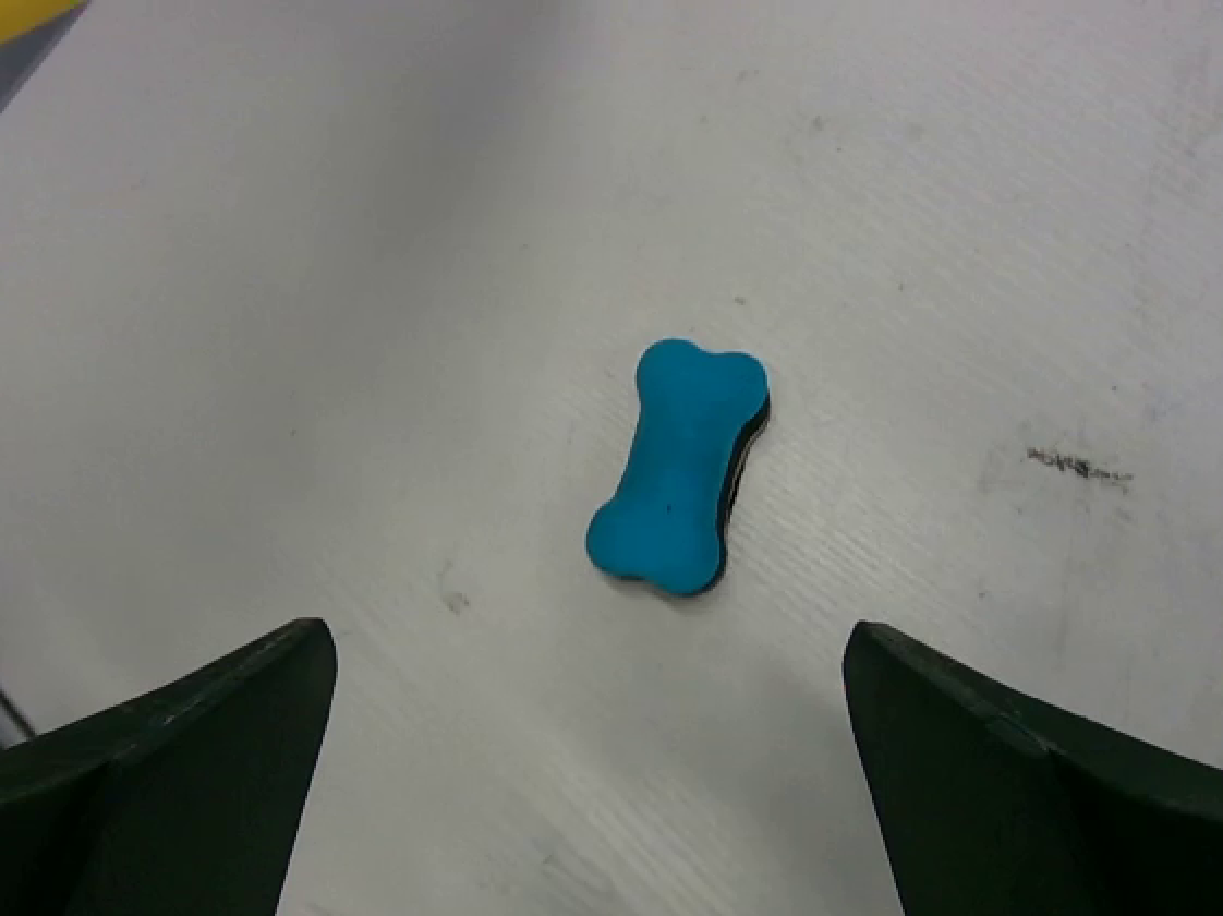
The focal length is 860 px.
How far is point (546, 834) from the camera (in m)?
0.257
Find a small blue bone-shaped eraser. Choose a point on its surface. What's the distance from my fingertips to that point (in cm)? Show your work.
Where the fingertips would meet: pixel (571, 629), depth ≈ 14.9 cm
Small blue bone-shaped eraser: pixel (681, 463), depth ≈ 24.5 cm
Ahead = object depth − fingertip depth = 24.5 − 14.9 = 9.6 cm
Right of the fingertips ≈ 2.9 cm
Down from the fingertips ≈ -3.5 cm
Distance = √(ahead² + right² + down²) = √(9.6² + 2.9² + (-3.5)²) = 10.6 cm
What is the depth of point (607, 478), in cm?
27.0
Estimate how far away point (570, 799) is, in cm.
25.7
